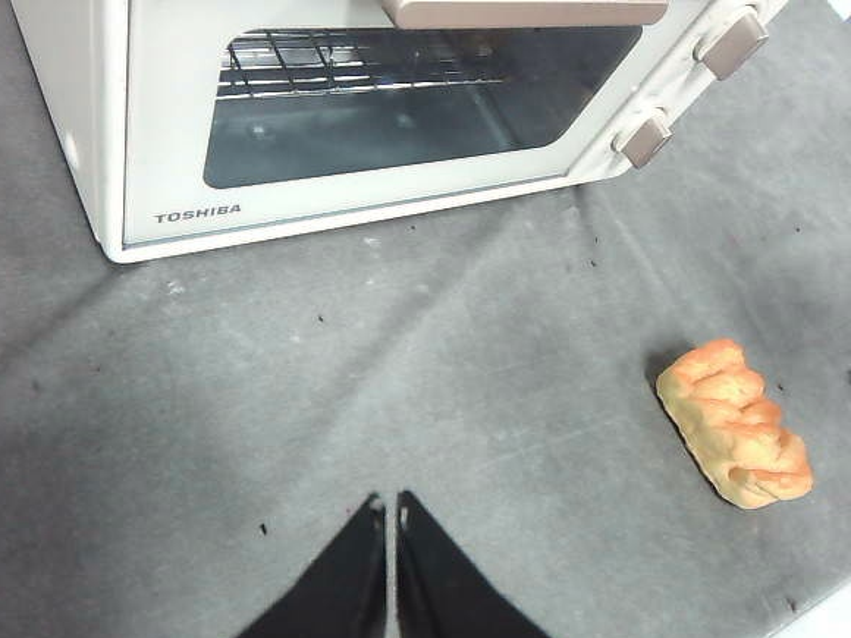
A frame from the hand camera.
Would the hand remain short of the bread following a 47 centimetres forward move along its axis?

no

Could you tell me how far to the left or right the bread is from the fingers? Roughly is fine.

21 centimetres to the right

